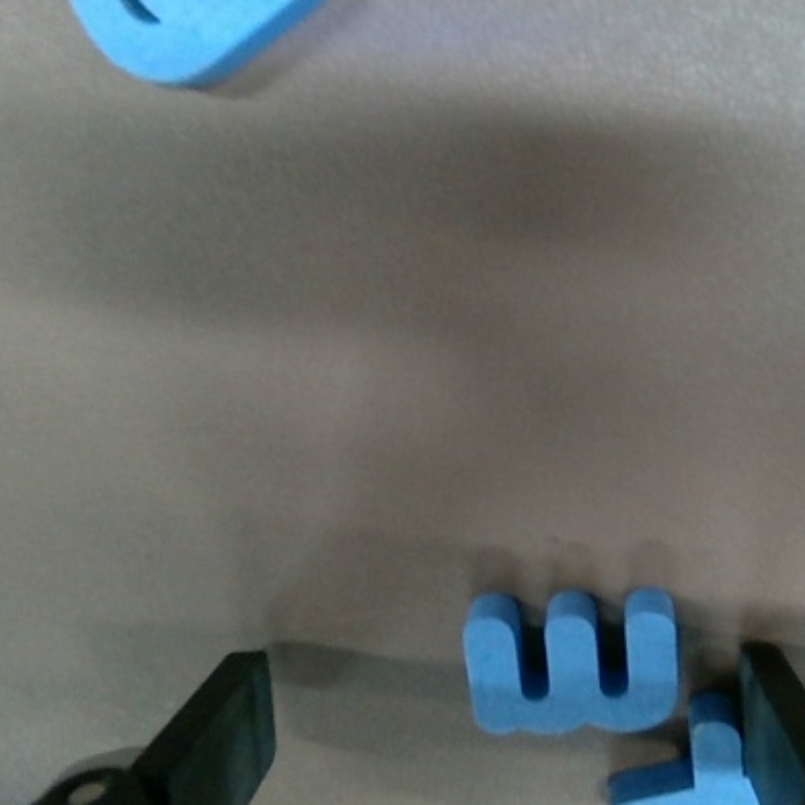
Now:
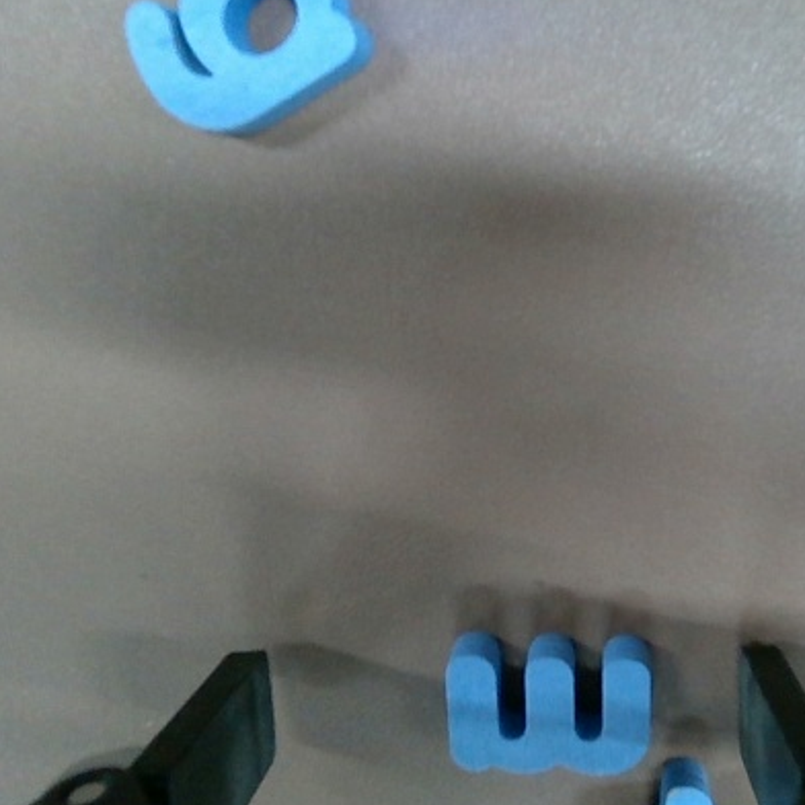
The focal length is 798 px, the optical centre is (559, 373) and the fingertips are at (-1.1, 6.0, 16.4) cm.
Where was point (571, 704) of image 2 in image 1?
[594, 662]
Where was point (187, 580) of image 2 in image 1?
[190, 560]
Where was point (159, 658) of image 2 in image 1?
[161, 646]
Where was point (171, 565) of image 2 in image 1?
[172, 546]
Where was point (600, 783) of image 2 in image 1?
[631, 735]
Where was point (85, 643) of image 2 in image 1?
[85, 637]
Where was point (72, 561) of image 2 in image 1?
[72, 548]
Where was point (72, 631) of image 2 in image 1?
[72, 624]
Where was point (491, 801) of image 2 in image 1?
[522, 760]
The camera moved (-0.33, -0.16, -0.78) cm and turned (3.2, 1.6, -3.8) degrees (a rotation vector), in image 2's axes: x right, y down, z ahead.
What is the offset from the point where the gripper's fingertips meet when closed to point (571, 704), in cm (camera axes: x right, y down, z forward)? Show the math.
In image 1: (594, 662)
Lens distortion: small
With the camera's turn undone = (594, 662) rotated by (-3.2, -1.6, 3.8) degrees = (551, 714)
Shift in x = 551 - 571 = -20 px
Pixels from centre = 551 - 559 = -8 px
Depth = (focal length * move right - pixels from centre * move ahead) / shift = (798 * (-0.33) - (-8) * (-0.78)) / (-20) = (-263.34 - 6.24) / (-20) = -269.58 / (-20) = 13.5 cm
Right of the camera = (x - centre x) * depth / focal length = (571 - 559) * 13.5 / 798 = 0.2 cm
Down from the camera = (y - centre y) * depth / focal length = (704 - 373) * 13.5 / 798 = 5.6 cm
Offset = (right, down, depth) - fingertips = (0.2, 5.6, 13.5) - (-1.1, 6.0, 16.4) = (1.3, -0.4, -2.9) cm
Would the fingertips close on that exact spot? maybe
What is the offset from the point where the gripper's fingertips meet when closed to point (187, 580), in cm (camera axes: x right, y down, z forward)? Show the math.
In image 1: (190, 560)
Lens distortion: small
With the camera's turn undone = (190, 560) rotated by (-3.2, -1.6, 3.8) degrees = (144, 584)
Shift in x = 144 - 187 = -43 px
Pixels from centre = 144 - 559 = -415 px
Depth = (focal length * move right - pixels from centre * move ahead) / shift = (798 * (-0.33) - (-415) * (-0.78)) / (-43) = (-263.34 - 323.7) / (-43) = -587.04 / (-43) = 13.7 cm
Right of the camera = (x - centre x) * depth / focal length = (187 - 559) * 13.7 / 798 = -6.4 cm
Down from the camera = (y - centre y) * depth / focal length = (580 - 373) * 13.7 / 798 = 3.6 cm
Offset = (right, down, depth) - fingertips = (-6.4, 3.6, 13.7) - (-1.1, 6.0, 16.4) = (-5.3, -2.4, -2.7) cm
Would the fingertips close on that exact spot? no
